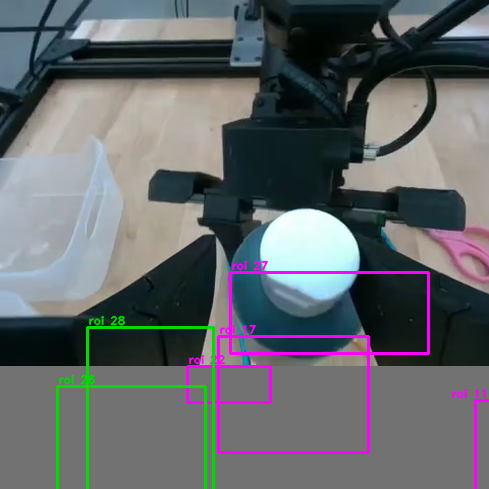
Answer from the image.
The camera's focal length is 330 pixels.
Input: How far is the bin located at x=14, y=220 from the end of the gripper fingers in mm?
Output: approximately 366 mm
